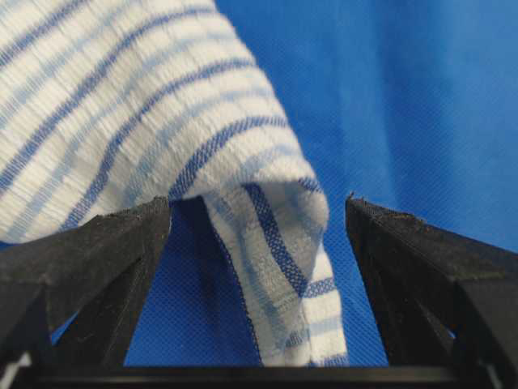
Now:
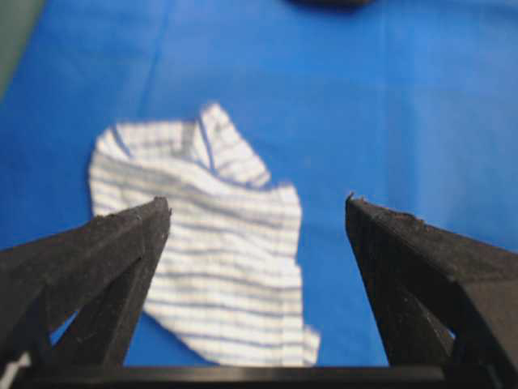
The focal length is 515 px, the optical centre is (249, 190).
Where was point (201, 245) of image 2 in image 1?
out of view
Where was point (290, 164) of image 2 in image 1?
out of view
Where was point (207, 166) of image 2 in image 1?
out of view
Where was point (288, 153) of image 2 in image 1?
out of view
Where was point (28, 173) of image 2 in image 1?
out of view
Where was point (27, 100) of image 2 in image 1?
out of view
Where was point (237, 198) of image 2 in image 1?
out of view
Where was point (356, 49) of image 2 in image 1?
out of view
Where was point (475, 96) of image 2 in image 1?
out of view
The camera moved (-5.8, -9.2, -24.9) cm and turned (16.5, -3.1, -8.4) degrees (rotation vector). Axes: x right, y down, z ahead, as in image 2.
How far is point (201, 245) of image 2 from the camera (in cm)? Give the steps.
Same point in image 1: out of view, so can't triangulate
Depth by eye ≈ 48.3 cm
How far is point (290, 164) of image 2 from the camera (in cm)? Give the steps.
Same point in image 1: out of view, so can't triangulate
Depth by eye ≈ 54.6 cm
